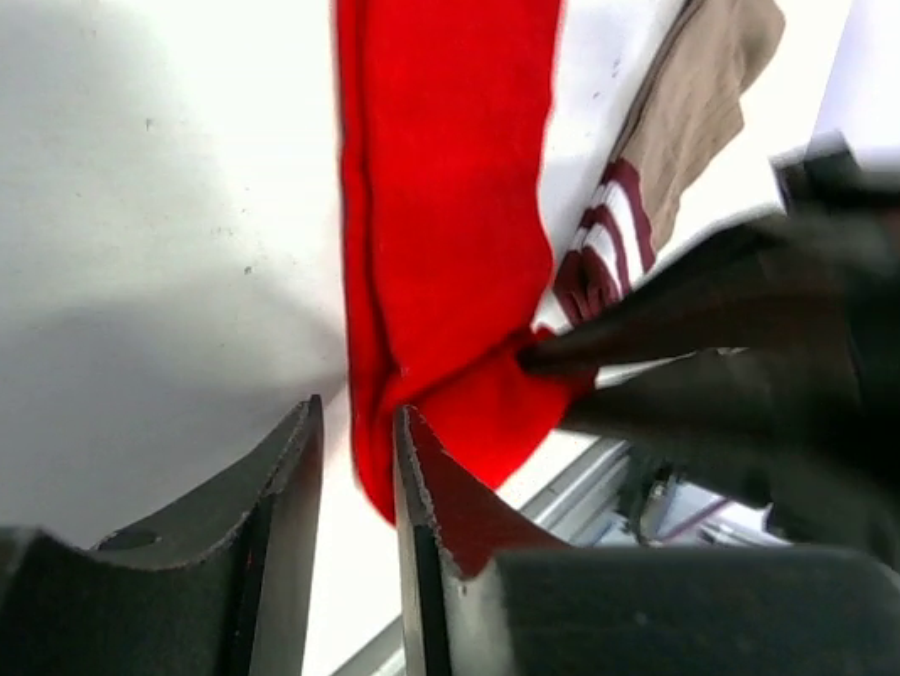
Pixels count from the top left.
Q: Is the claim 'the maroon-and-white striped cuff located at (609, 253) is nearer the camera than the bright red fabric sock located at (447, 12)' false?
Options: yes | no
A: yes
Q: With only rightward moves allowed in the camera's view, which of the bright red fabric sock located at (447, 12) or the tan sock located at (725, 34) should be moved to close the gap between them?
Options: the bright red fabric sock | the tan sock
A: the bright red fabric sock
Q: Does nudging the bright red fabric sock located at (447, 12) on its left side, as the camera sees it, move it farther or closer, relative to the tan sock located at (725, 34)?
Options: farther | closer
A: closer
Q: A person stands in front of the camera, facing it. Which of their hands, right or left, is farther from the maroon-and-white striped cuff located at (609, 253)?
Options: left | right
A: right
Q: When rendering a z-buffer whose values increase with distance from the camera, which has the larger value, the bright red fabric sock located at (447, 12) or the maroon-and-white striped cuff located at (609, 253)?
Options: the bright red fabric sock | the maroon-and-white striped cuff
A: the maroon-and-white striped cuff
